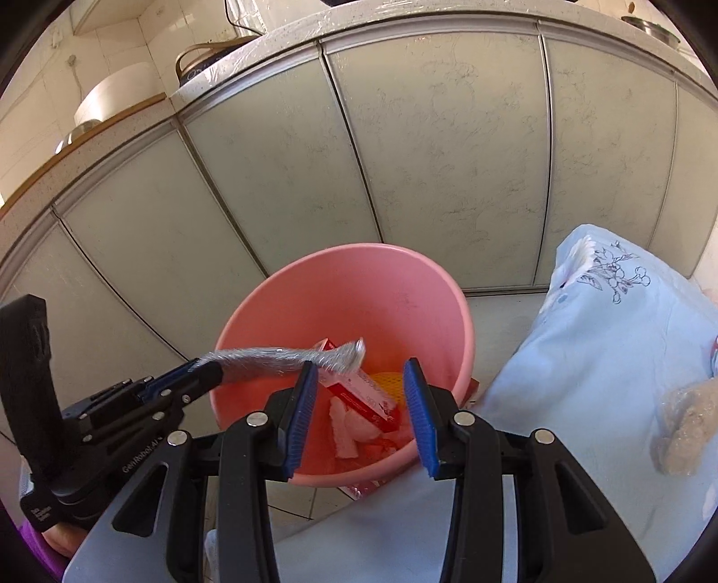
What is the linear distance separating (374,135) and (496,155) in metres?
0.242

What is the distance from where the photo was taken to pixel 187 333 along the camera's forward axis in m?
0.528

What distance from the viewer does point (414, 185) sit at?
53.4 cm

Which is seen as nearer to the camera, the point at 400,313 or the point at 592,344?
the point at 592,344

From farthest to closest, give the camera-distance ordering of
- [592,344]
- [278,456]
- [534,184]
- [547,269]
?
1. [547,269]
2. [534,184]
3. [592,344]
4. [278,456]

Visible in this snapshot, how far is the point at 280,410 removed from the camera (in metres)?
0.085

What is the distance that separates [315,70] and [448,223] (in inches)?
16.98

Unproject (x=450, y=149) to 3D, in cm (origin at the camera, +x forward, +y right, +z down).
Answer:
(45.6, 17.2, -28.1)

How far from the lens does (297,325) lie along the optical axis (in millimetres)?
311

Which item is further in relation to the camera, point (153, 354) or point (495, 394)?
point (153, 354)

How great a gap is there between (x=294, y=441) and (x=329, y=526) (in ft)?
0.327

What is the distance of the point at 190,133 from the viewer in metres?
0.481

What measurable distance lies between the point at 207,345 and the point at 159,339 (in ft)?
0.477

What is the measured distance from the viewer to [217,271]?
632 millimetres

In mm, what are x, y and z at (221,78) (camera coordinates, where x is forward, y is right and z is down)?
(371, -280, -437)

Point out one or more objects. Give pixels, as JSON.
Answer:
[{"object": "red-and-white carton", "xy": [359, 390]}]

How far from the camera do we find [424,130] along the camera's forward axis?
0.440m

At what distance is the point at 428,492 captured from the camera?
0.391 ft
